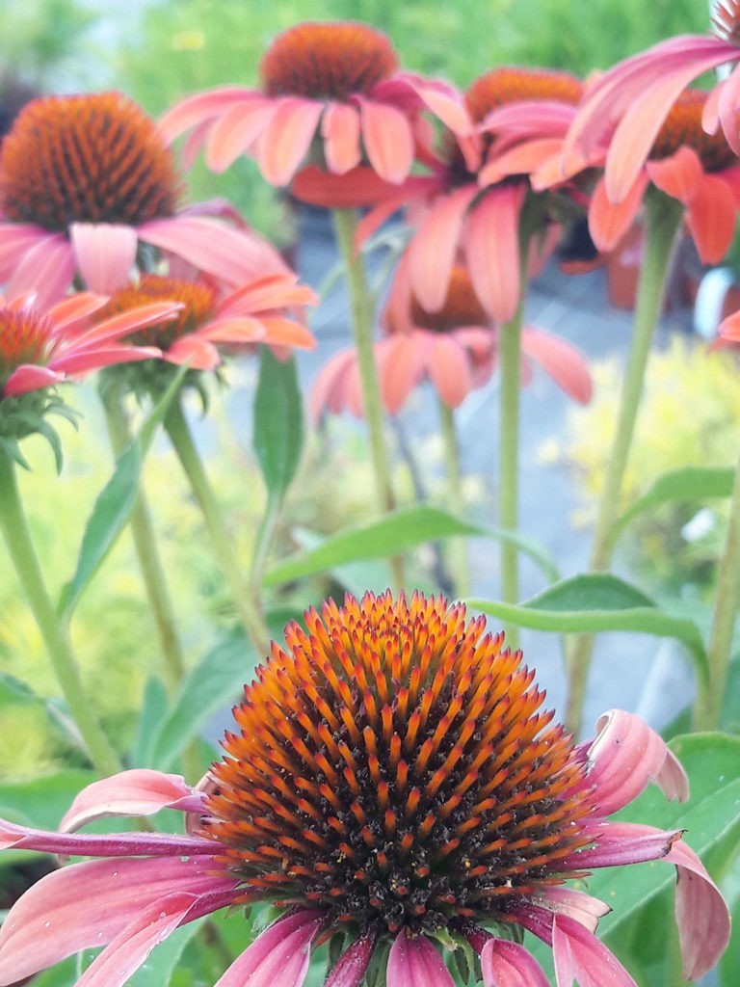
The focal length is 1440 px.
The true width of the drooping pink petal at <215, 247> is 1.3 cm.
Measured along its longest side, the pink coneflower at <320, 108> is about 7.8 cm.
